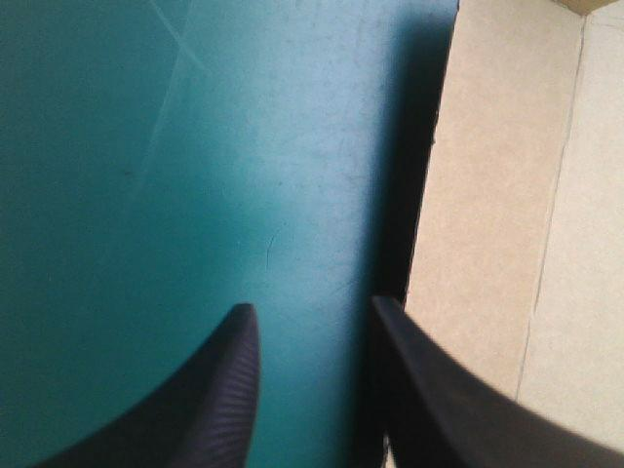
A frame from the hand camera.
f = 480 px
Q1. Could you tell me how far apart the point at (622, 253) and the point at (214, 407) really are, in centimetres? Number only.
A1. 28.3

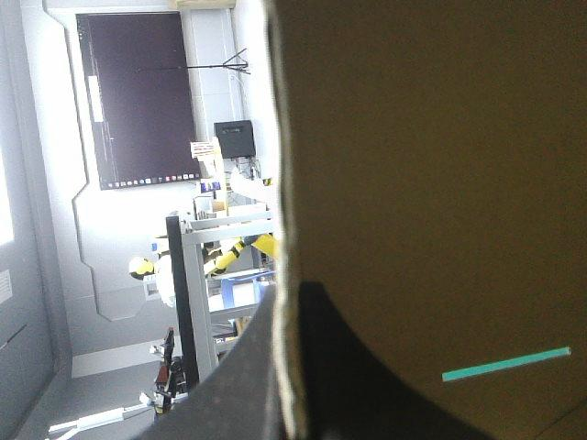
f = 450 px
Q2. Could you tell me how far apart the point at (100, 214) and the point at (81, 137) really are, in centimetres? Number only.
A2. 80.3

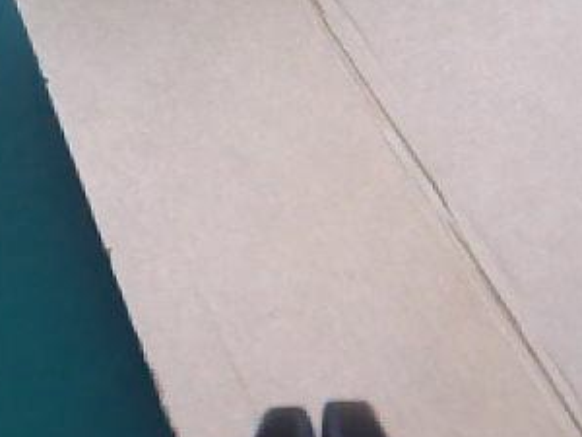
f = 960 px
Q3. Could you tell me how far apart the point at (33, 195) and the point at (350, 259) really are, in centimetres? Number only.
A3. 11.3

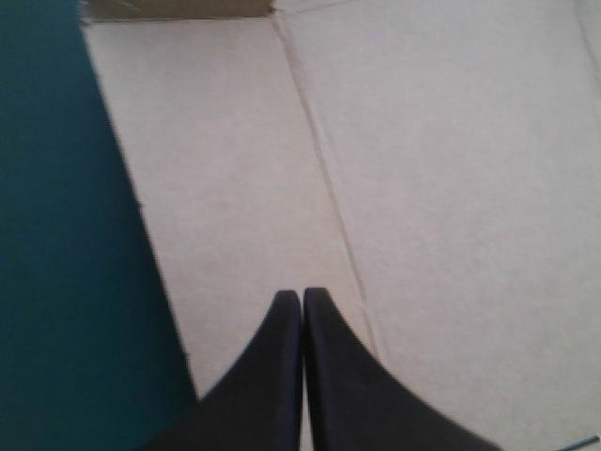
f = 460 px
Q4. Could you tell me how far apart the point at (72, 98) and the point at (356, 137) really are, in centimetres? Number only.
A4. 14.9

